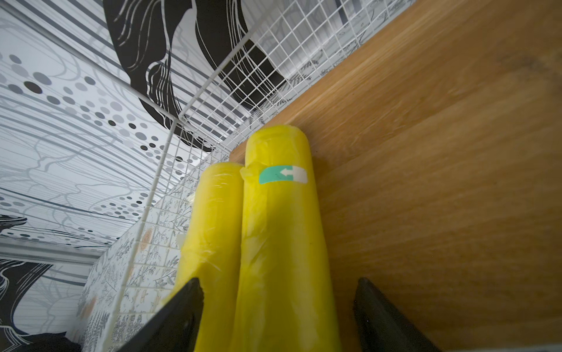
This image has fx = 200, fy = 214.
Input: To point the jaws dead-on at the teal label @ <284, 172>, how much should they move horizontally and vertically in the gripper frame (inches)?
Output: 0.1 in to the right, 1.5 in up
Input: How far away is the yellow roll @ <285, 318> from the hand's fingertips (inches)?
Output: 0.7 in
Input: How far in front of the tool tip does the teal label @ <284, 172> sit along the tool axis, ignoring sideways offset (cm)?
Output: 4.1 cm
